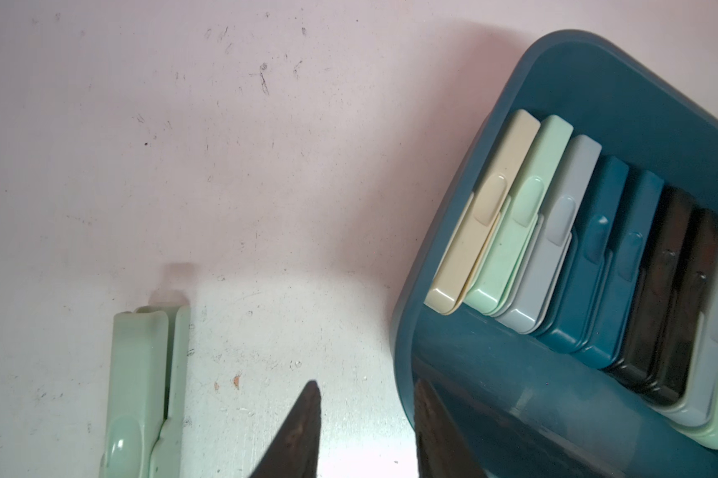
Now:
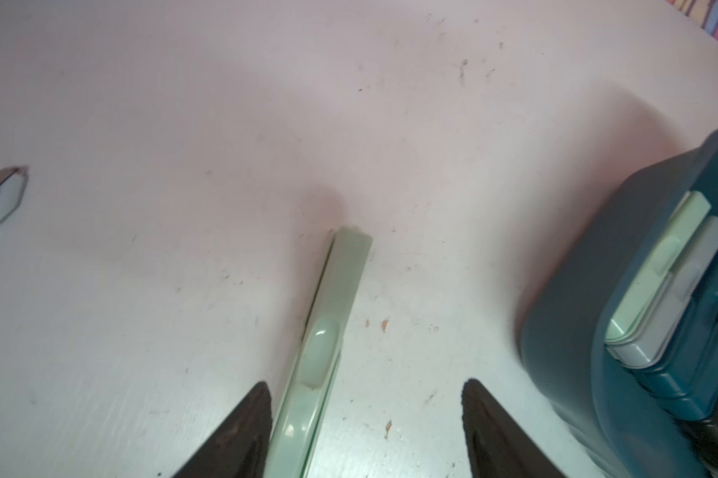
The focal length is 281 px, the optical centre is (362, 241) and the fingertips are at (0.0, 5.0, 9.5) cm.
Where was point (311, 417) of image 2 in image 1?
out of view
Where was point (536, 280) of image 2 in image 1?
[405, 271]
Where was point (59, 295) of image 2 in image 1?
out of view
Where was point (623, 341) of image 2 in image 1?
[502, 309]
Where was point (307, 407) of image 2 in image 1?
out of view
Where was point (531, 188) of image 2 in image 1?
[377, 174]
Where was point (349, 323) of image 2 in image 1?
[194, 394]
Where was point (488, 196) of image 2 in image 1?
[326, 201]
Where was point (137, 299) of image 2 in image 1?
out of view
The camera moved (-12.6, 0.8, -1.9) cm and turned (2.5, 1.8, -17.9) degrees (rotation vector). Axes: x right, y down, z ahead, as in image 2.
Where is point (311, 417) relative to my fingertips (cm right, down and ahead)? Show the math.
Match in image 1: out of view, so can't triangulate
Depth ≈ 14.6 cm
Right of the camera ≈ -2.6 cm
Down from the camera ≈ 8.6 cm
Offset = (right, down, depth) - fingertips = (-2.6, 8.6, 14.6) - (0.0, 5.0, 9.5) = (-2.6, 3.6, 5.1) cm
Between the fingers? no
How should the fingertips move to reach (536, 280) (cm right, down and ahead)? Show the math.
Match in image 1: (405, 271)
Lens distortion: small
Corrected for the turn = (405, 271) rotated by (-2.5, -1.8, 17.9) degrees = (383, 294)
Shift in x = 383 - 536 = -153 px
Pixels from centre = 383 - 362 = 21 px
Depth = (focal length × move right - pixels from centre × move ahead) / shift = (281 × (-12.6) - 21 × (-1.9)) / (-153) = (-3540.6 - (-39.9)) / (-153) = -3500.7 / (-153) = 22.9 cm
Right of the camera ≈ 14.3 cm
Down from the camera ≈ 3.0 cm
Offset = (right, down, depth) - fingertips = (14.3, 3.0, 22.9) - (0.0, 5.0, 9.5) = (14.3, -2.0, 13.4) cm
Between the fingers? no
